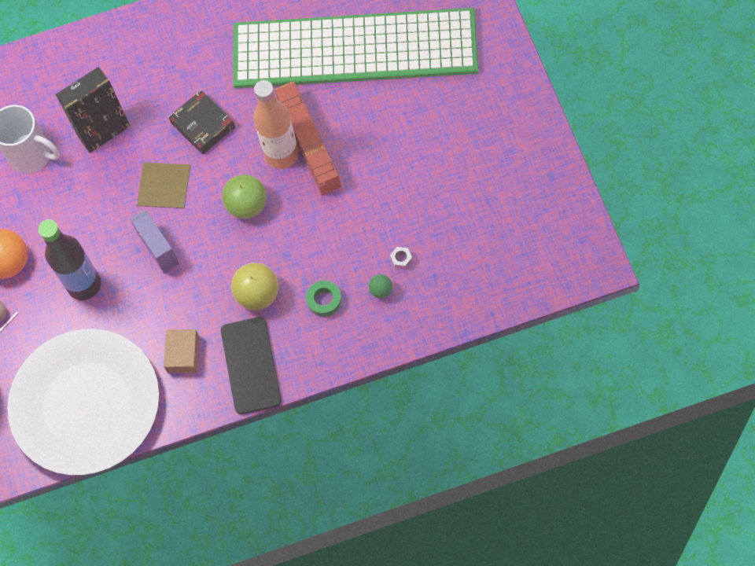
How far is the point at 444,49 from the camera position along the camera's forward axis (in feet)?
9.103

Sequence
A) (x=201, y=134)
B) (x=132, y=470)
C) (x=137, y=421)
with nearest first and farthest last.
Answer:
(x=137, y=421) → (x=201, y=134) → (x=132, y=470)

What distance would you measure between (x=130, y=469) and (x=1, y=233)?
1030 mm

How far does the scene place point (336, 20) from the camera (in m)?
2.813

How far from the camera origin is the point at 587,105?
3799 mm

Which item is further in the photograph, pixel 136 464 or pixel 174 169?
pixel 136 464

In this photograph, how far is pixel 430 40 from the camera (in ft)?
9.145

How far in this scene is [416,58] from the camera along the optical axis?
277.2cm

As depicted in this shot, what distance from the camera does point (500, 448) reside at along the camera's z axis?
11.454 feet

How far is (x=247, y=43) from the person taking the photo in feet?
9.224

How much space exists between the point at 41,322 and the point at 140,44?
55.2cm

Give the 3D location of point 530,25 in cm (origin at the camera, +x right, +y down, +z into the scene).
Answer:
(37.9, -63.8, 389.4)

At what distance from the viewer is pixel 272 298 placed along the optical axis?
2593mm

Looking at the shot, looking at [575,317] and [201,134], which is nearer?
[201,134]

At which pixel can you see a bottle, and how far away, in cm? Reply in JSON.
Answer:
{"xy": [69, 262], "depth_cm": 252.6}

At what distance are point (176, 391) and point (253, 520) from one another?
0.950 metres

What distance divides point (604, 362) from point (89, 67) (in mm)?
1379

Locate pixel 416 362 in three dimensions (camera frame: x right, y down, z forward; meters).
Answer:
(0.064, 0.131, 2.586)
